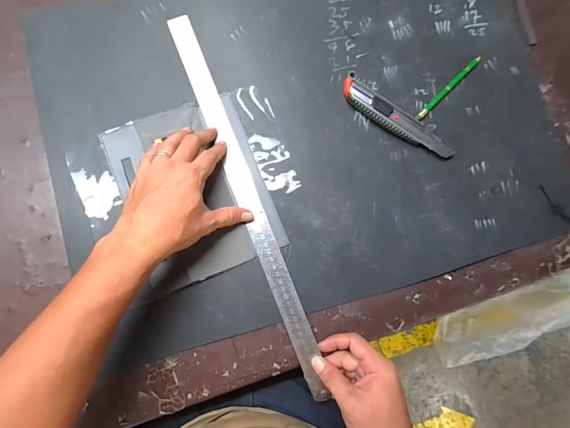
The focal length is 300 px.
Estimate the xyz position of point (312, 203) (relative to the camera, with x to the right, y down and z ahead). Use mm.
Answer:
(36, -13, 394)

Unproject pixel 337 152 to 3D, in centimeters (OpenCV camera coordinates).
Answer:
(7.0, -8.2, 40.5)

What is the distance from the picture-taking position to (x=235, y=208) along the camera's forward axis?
0.363m

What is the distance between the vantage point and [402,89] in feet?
1.398

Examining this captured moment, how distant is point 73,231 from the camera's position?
0.369 meters

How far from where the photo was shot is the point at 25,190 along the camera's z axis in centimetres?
37.2

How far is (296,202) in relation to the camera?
392mm

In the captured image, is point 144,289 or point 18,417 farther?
point 144,289

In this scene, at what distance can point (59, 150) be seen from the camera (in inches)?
14.97

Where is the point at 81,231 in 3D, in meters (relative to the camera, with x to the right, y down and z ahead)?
(-0.250, 0.021, 0.369)

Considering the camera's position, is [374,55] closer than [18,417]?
No

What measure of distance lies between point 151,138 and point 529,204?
51.7 centimetres

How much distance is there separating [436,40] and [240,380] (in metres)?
0.535

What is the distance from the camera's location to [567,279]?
41.02 inches

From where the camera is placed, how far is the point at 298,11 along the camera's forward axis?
0.426m

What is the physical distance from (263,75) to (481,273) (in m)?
0.398

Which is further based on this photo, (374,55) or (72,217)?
(374,55)

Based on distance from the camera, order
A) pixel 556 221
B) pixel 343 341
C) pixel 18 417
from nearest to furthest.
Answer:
pixel 18 417, pixel 343 341, pixel 556 221

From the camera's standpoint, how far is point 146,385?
1.179 feet

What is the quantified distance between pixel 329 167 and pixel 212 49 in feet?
0.741

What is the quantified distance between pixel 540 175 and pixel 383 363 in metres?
0.341

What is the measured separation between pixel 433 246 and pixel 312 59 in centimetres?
30.2

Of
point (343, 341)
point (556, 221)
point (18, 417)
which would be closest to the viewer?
point (18, 417)
